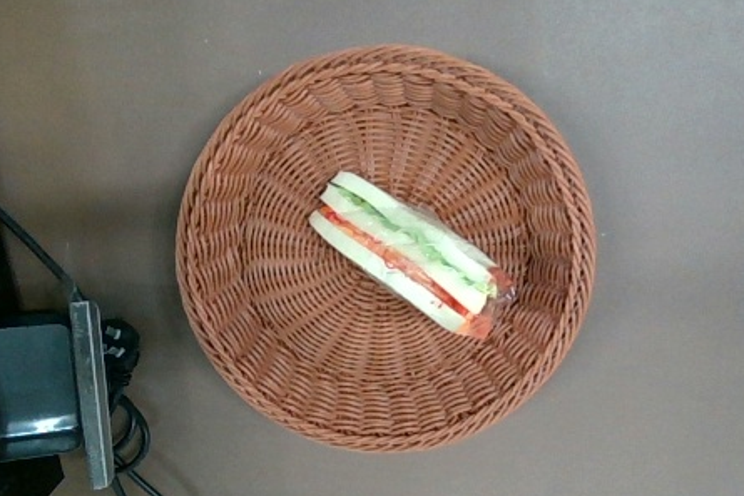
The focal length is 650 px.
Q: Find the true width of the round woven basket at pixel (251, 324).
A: About 29.2 cm
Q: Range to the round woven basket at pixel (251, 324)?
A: About 51.3 cm
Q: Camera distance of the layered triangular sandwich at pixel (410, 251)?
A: About 41.4 cm
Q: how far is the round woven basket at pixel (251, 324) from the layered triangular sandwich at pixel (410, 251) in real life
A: About 16.0 cm
